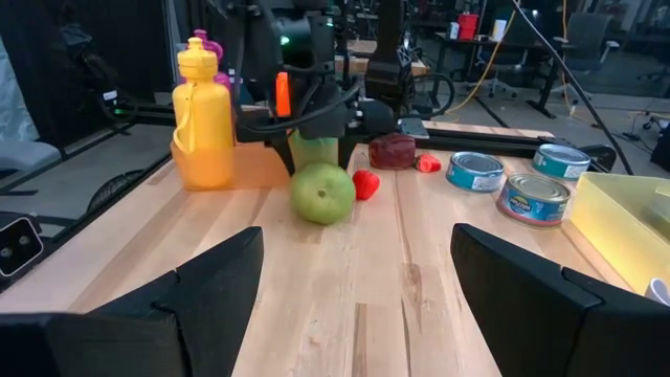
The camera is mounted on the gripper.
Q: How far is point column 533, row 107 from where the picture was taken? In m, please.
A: ~4.08 m.
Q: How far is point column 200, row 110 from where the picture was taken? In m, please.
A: ~0.42 m.
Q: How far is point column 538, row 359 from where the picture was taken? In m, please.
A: ~0.07 m.
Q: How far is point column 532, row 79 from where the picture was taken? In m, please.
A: ~4.37 m.
